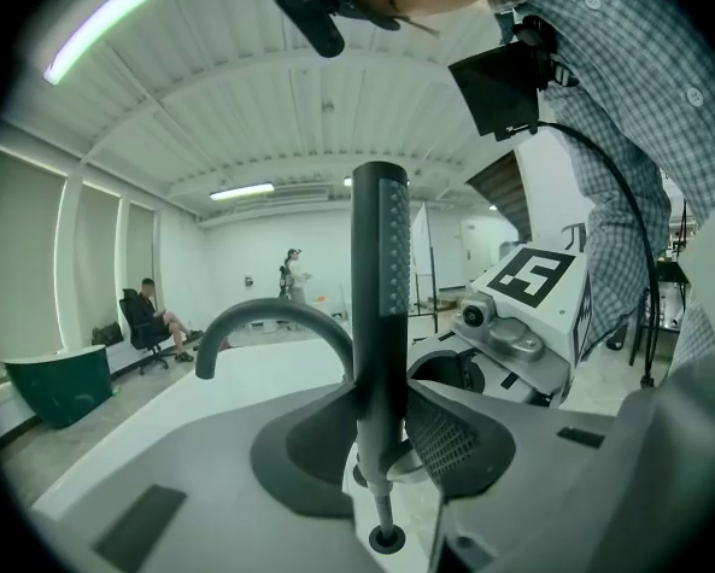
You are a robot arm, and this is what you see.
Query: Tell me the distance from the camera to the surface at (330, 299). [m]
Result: 4.34
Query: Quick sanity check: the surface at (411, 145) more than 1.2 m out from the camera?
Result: Yes
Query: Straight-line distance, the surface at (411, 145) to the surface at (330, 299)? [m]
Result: 3.53
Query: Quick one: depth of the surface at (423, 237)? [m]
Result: 2.27
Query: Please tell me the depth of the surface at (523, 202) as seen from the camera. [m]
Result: 2.69
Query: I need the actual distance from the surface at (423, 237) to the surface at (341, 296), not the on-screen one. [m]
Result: 2.59
